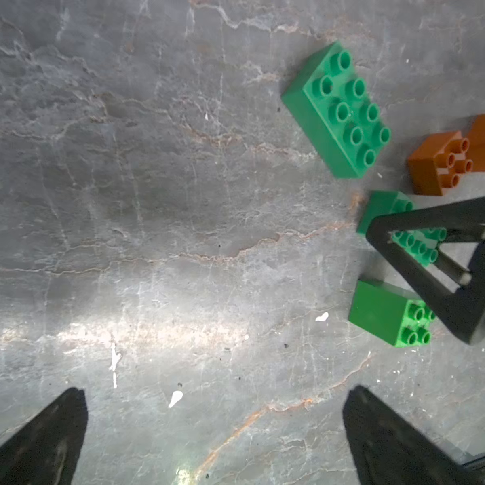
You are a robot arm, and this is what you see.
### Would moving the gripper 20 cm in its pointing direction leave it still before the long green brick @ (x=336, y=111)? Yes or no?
no

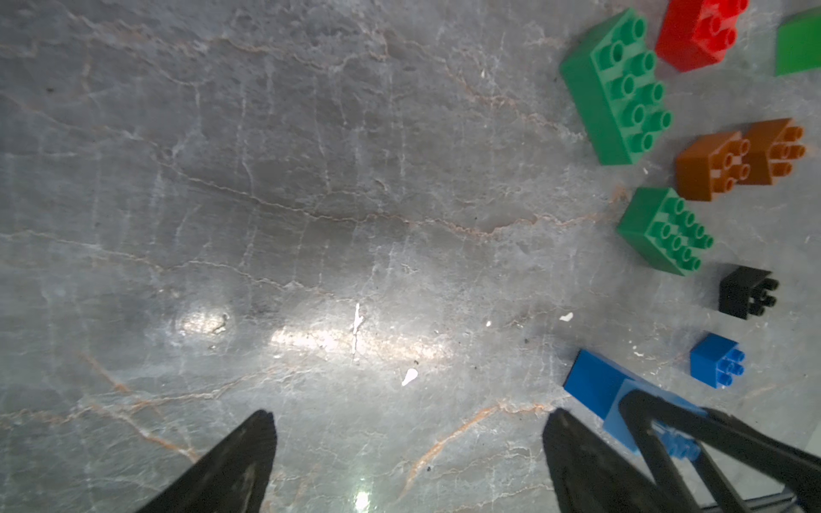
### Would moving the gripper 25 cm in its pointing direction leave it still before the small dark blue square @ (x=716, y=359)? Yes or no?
no

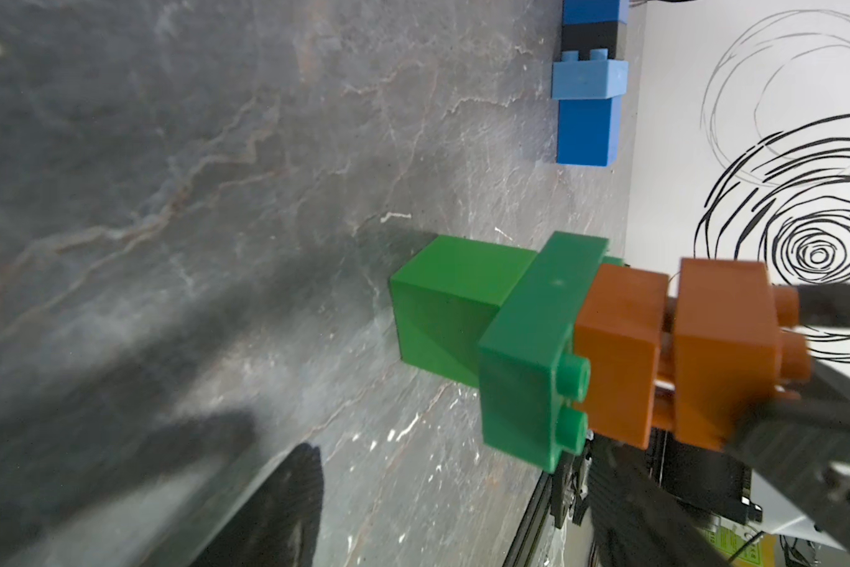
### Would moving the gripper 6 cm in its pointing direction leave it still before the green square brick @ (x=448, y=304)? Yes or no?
no

